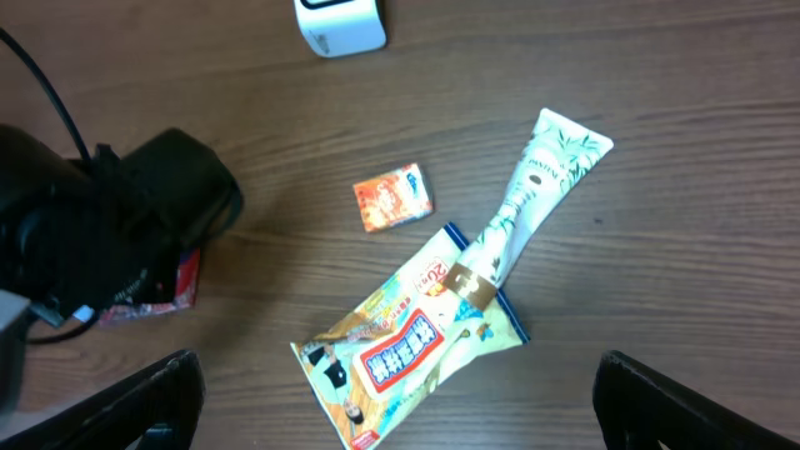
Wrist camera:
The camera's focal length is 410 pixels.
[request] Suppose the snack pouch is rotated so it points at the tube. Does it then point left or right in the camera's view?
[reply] right
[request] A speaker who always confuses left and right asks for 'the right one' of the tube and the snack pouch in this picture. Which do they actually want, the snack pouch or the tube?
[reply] the snack pouch
